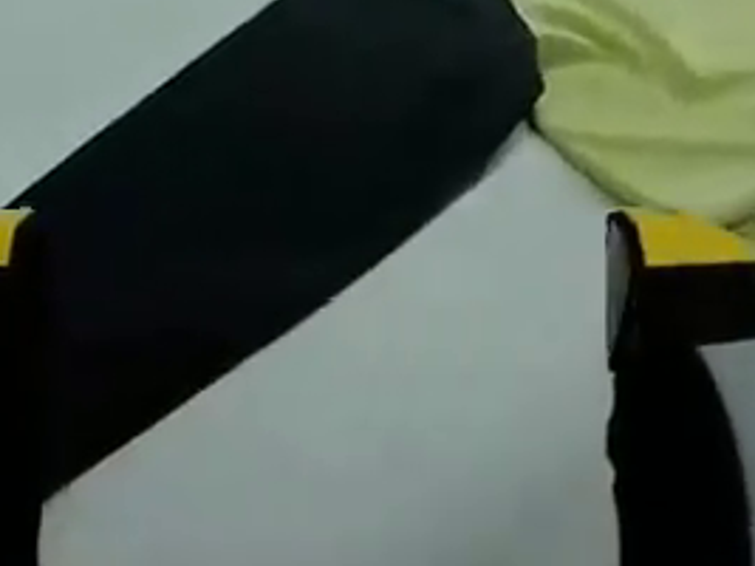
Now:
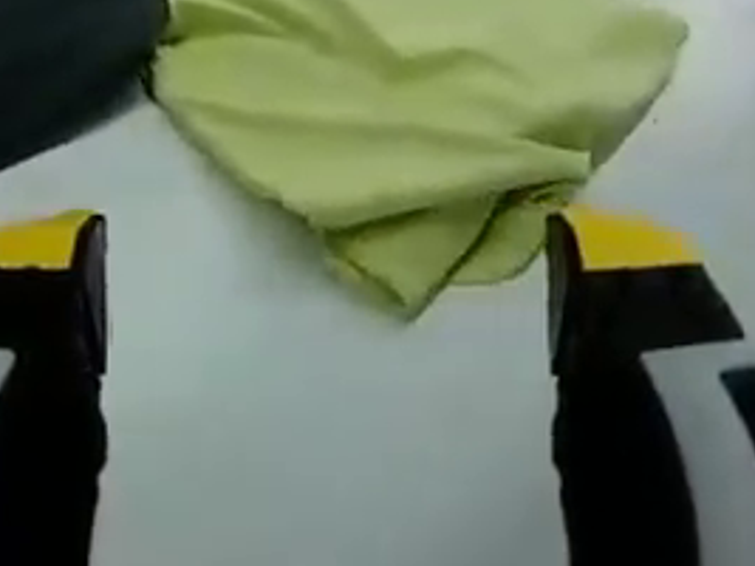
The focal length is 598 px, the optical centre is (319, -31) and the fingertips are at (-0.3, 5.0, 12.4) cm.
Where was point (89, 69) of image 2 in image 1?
[505, 108]
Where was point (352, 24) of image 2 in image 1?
[654, 45]
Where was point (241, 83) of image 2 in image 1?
[599, 110]
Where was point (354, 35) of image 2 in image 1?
[657, 56]
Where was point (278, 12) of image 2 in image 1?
[596, 35]
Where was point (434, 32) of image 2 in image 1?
[714, 51]
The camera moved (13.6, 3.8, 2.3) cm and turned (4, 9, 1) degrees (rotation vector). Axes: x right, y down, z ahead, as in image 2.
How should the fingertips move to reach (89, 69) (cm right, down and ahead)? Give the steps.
In image 1: (505, 108)
Lens distortion: large, but it has little effect on this depth
With the camera's turn undone = (505, 108) rotated by (-4, -9, -1) degrees = (411, 145)
Shift in x = 411 - 89 = 322 px
Pixels from centre = 411 - 319 = 92 px
Depth = (focal length × move right - pixels from centre × move ahead) / shift = (598 × 13.6 - 92 × 2.3) / 322 = (8132.8 - 211.6) / 322 = 7921.2 / 322 = 24.6 cm
Right of the camera ≈ -10.1 cm
Down from the camera ≈ 4.4 cm
Offset = (right, down, depth) - fingertips = (-10.1, 4.4, 24.6) - (-0.3, 5.0, 12.4) = (-9.8, -0.6, 12.2) cm
If I closed now, would that point be between the fingertips? no
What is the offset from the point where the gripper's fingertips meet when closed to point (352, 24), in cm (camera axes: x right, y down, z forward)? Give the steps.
In image 1: (654, 45)
Lens distortion: too large to triangulate
Depth ≈ 31.4 cm
Right of the camera = (x - centre x) × depth / focal length = (352 - 319) × 31.4 / 598 = 1.7 cm
Down from the camera = (y - centre y) × depth / focal length = (24 - (-31)) × 31.4 / 598 = 2.9 cm
Offset = (right, down, depth) - fingertips = (1.7, 2.9, 31.4) - (-0.3, 5.0, 12.4) = (2.0, -2.1, 19.0) cm
If I closed now, would that point be between the fingertips? no
